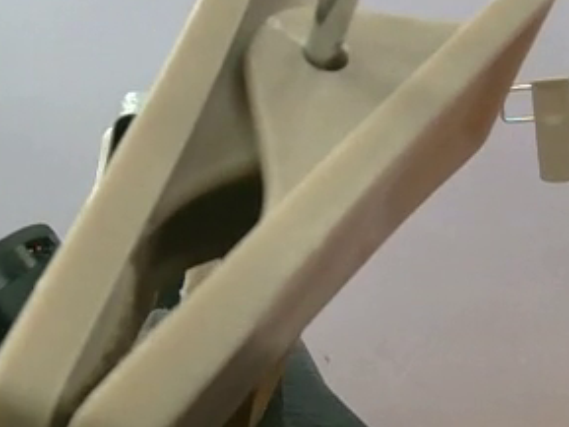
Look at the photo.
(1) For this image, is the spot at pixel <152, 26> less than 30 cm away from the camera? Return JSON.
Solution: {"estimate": false}
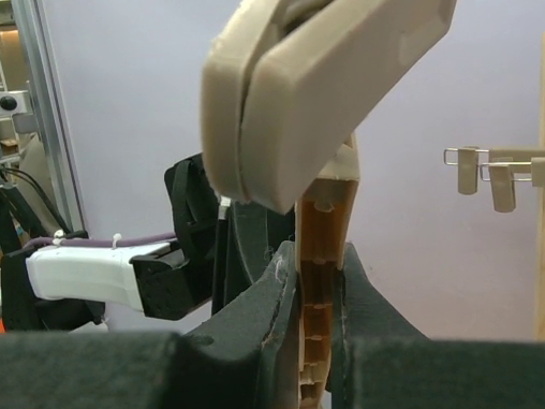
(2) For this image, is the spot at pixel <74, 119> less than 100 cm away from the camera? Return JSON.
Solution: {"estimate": true}
